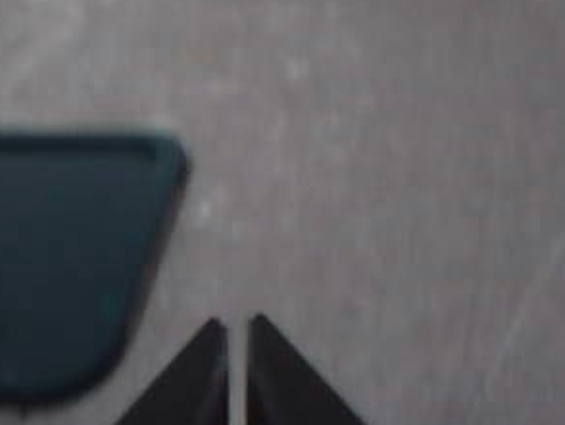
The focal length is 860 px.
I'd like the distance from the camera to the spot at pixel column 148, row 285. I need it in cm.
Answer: 33 cm.
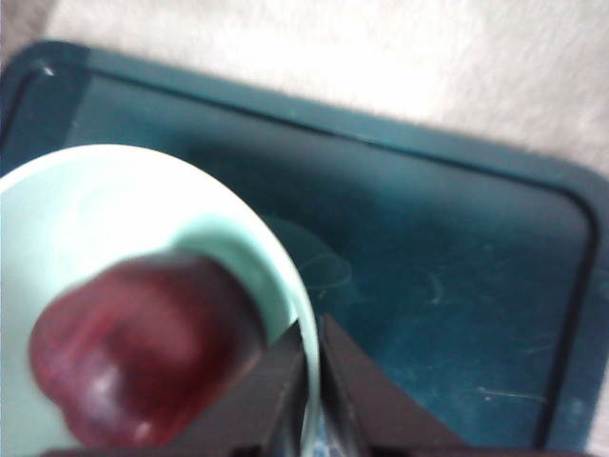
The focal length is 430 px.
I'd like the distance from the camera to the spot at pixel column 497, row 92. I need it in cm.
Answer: 17 cm.
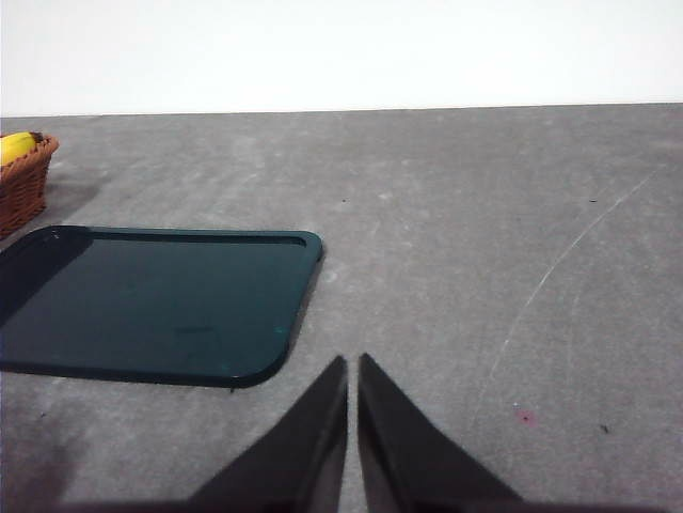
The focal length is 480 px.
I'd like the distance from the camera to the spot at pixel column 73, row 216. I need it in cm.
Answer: 47 cm.
